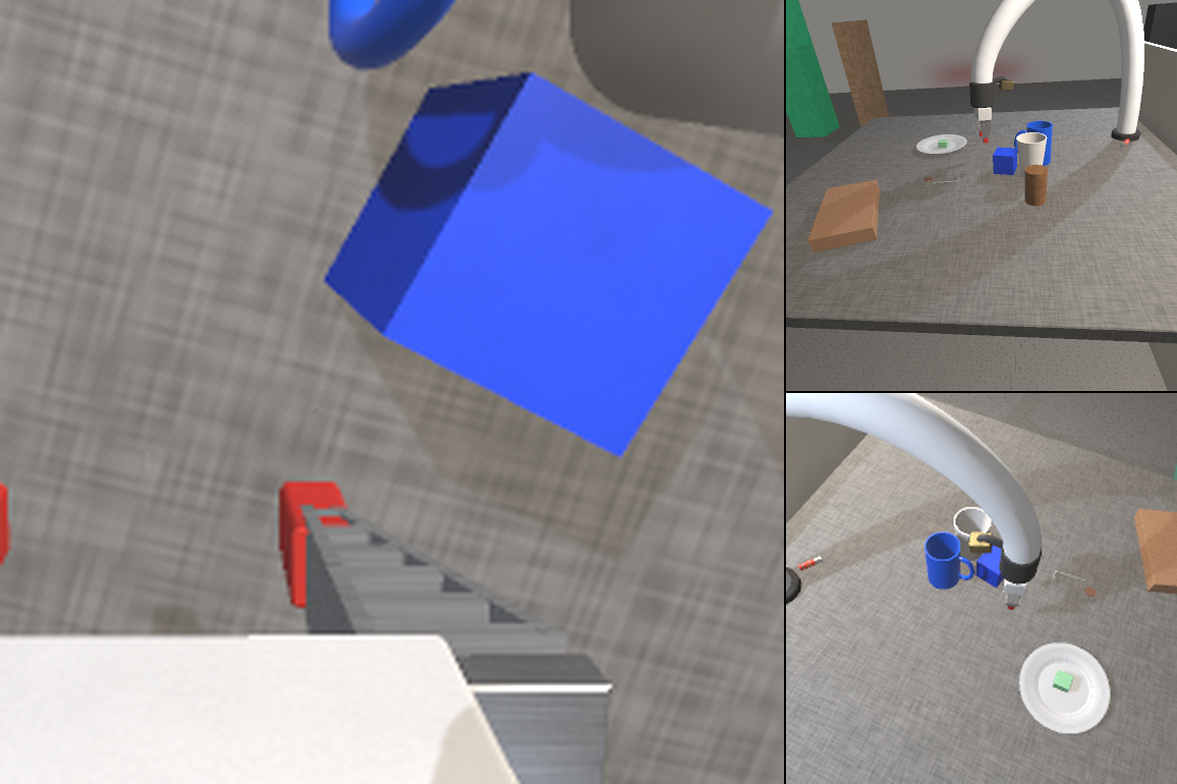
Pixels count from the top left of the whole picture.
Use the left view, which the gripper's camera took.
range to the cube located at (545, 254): 6.4 in
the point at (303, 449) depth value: 8.9 in
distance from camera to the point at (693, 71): 6.6 in
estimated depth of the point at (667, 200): 6.6 in
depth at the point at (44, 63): 6.8 in
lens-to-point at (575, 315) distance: 6.7 in
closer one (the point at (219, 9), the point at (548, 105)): the point at (548, 105)
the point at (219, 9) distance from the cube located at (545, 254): 3.9 in
